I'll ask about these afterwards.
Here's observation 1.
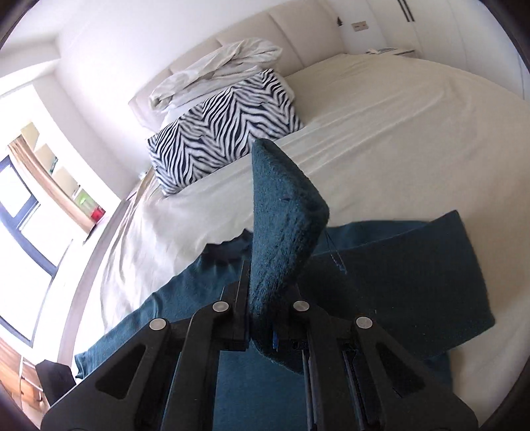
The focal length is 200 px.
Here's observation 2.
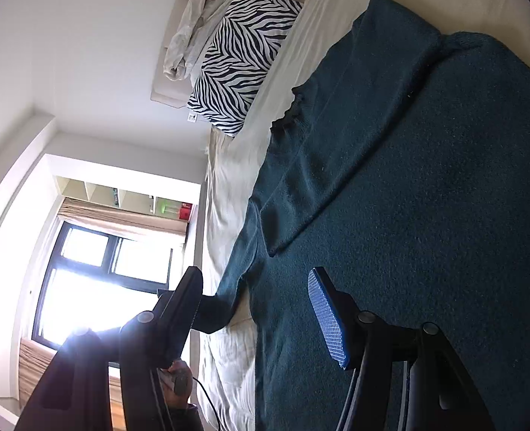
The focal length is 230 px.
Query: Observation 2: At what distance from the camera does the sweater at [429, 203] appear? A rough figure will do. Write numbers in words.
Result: Twelve centimetres
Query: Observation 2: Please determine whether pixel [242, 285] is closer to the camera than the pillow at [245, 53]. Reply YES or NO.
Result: YES
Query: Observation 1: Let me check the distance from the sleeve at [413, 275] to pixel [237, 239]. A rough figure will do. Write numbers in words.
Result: Twenty-six centimetres
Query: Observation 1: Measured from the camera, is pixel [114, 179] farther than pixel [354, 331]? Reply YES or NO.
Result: YES
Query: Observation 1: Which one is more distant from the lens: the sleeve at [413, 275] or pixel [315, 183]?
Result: Pixel [315, 183]
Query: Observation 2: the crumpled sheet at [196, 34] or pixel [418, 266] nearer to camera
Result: Pixel [418, 266]
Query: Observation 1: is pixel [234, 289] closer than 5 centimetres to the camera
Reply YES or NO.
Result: NO
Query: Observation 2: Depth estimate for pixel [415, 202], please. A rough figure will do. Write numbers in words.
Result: Thirteen centimetres
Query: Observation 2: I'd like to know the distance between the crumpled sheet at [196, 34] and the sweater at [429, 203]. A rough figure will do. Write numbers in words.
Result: Ninety-seven centimetres
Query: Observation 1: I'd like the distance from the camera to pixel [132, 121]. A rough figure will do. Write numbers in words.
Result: One hundred forty-nine centimetres
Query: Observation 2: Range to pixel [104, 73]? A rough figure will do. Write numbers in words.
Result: One hundred thirty-eight centimetres
